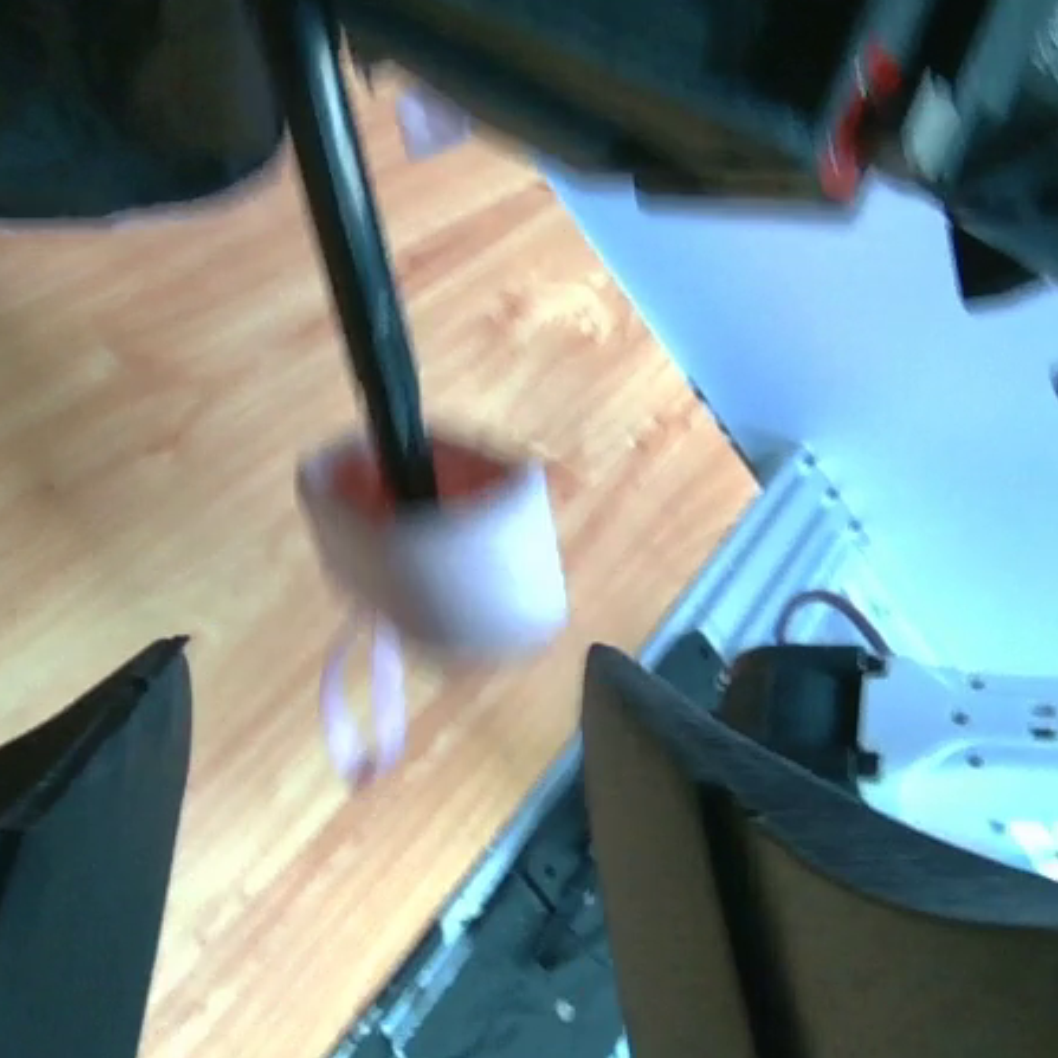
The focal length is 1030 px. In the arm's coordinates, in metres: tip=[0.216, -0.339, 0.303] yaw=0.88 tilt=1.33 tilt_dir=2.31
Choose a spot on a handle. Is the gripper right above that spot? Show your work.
Handle: at (386, 682)
Going straight down, the gripper lands at: (385, 662)
Error right in the image ≈ 0.173 m
Error up in the image ≈ 0.089 m
Image right, in the arm's axes = (cos(yaw), sin(yaw)) = (cos(0.88), sin(0.88)) = (0.637, 0.771)
Image up, in the arm's axes = (-sin(yaw), cos(yaw)) = (-0.771, 0.637)
Move = error right * image right + error up * image up = 0.173 * (0.637, 0.771) + 0.089 * (-0.771, 0.637) = (0.042, 0.190) m
Goal = tip + move = (0.216, -0.339) + (0.042, 0.190) = (0.258, -0.149) m
Length of the move = sqrt(0.042^2 + 0.190^2) = 0.195 m
Lined up (within 0.02 m)? 0.195 >= 0.02, so no
